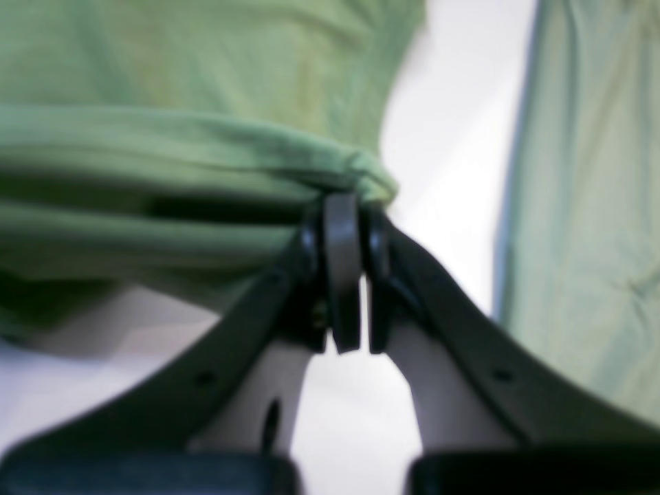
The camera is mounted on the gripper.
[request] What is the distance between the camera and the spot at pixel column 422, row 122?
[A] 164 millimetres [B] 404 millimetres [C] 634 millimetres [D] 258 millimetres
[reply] [D]
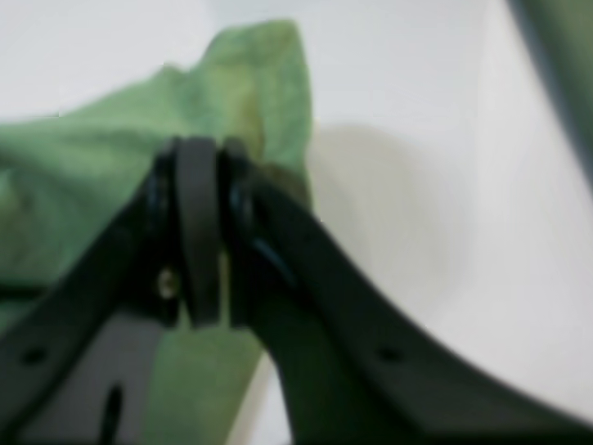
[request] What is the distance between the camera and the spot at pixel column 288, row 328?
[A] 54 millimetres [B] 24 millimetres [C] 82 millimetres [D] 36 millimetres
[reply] [C]
